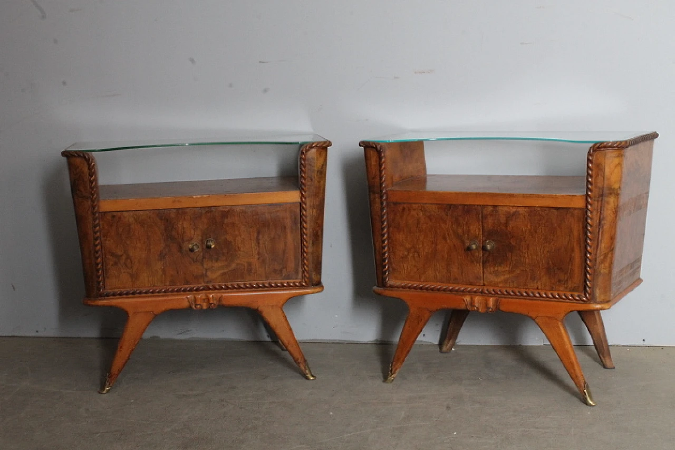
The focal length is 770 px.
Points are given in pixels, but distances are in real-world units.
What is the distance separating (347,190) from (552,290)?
0.91 m

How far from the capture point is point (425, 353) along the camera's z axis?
2.82 meters

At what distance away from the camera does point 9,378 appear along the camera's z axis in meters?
2.69

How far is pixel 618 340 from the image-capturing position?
282cm

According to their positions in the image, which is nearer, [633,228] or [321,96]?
[633,228]

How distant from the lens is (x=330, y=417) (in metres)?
2.29

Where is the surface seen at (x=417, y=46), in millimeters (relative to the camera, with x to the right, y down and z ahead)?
(285, -638, 2740)

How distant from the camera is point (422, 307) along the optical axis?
2.48 meters

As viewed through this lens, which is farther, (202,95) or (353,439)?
(202,95)

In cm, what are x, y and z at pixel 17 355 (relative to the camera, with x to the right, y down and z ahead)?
(-122, 50, 293)

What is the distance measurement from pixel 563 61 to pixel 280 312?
129 centimetres

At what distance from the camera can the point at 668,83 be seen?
259cm

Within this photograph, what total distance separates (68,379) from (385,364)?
1108mm

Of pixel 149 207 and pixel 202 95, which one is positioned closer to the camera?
pixel 149 207

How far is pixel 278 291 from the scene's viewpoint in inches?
99.1

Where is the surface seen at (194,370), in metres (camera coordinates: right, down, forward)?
(-0.50, 0.51, 2.72)

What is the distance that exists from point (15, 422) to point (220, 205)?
0.90 m

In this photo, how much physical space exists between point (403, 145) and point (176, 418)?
3.77ft

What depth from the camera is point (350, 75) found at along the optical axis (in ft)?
9.20

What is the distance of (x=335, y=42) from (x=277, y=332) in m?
1.06

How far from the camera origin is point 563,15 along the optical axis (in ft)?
8.56
